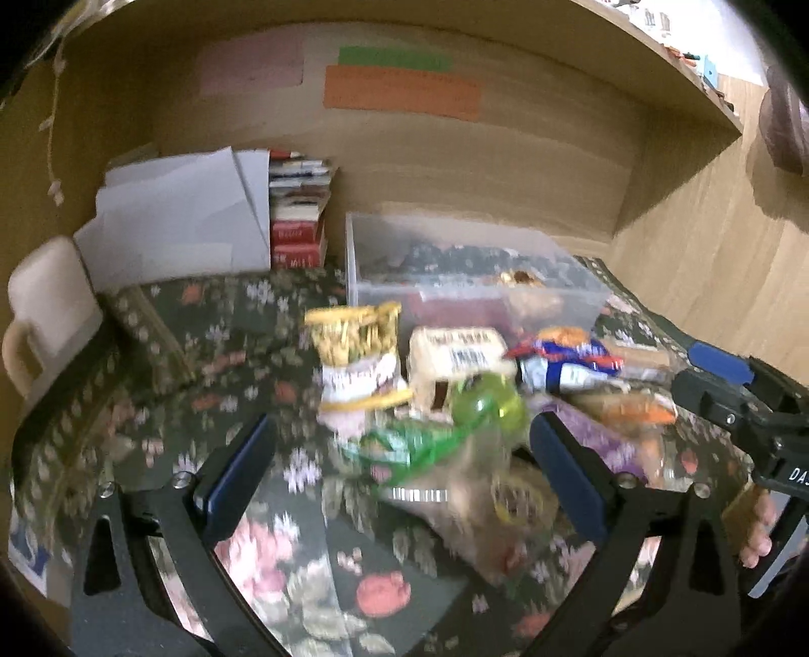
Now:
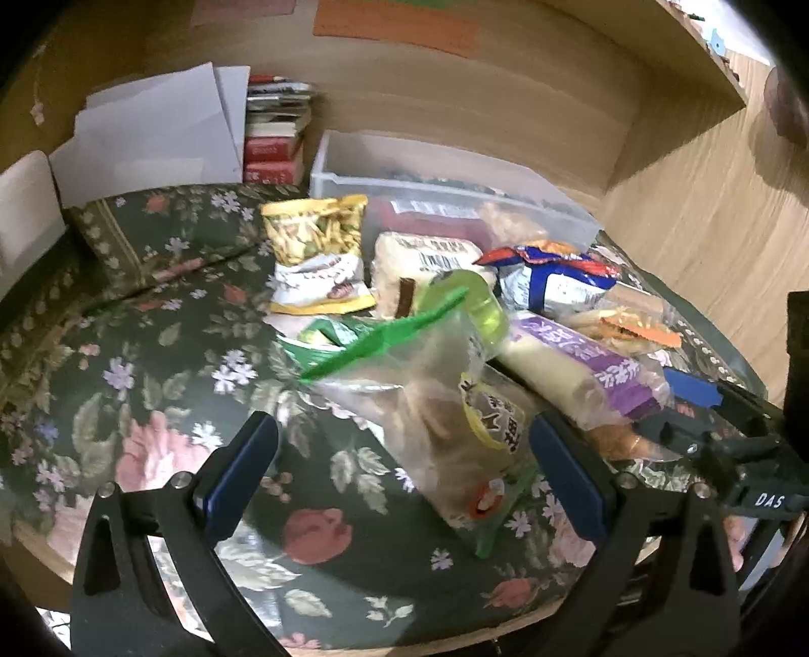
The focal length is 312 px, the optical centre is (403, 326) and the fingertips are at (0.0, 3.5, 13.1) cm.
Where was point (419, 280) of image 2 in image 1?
[451, 380]
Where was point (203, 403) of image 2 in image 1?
[278, 498]
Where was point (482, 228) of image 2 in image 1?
[501, 307]
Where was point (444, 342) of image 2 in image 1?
[477, 448]
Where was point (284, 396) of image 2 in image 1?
[348, 492]
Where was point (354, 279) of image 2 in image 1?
[393, 377]
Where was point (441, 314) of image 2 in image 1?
[475, 425]
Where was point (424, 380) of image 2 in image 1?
[463, 482]
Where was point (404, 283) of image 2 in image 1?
[439, 384]
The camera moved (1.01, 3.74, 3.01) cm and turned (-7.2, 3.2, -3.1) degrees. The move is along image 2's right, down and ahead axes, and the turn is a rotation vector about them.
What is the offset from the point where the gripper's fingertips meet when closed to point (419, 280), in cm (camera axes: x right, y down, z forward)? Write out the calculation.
In image 1: (451, 380)
Lens distortion: small
Without the rotation = (451, 380) rotated by (7.2, -3.2, 3.1) degrees = (431, 342)
Disparity in y = 342 - 280 = 62 px
Pixels from centre = 342 - 326 = 16 px
Depth = (focal length · move down - pixels from centre · move ahead) / disparity = (312 · 3.74 - 16 · 3.01) / 62 = (1166.88 - 48.16) / 62 = 1118.72 / 62 = 18.0 cm
Right of the camera = (x - centre x) · depth / focal length = (419 - 403) · 18.0 / 312 = 0.9 cm
Down from the camera = (y - centre y) · depth / focal length = (280 - 326) · 18.0 / 312 = -2.7 cm
From the fingertips = (right, down, depth) - fingertips = (0.9, -2.7, 18.0) - (0.0, 3.5, 13.1) = (0.9, -6.2, 4.9) cm
Between the fingers? no
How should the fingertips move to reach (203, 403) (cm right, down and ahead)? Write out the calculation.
In image 1: (278, 498)
Lens distortion: too large to triangulate
Depth ≈ 11.7 cm
Right of the camera ≈ -9.1 cm
Down from the camera ≈ 3.5 cm
From the fingertips = (right, down, depth) - fingertips = (-9.1, 3.5, 11.7) - (0.0, 3.5, 13.1) = (-9.1, 0.0, -1.4) cm
Between the fingers? no
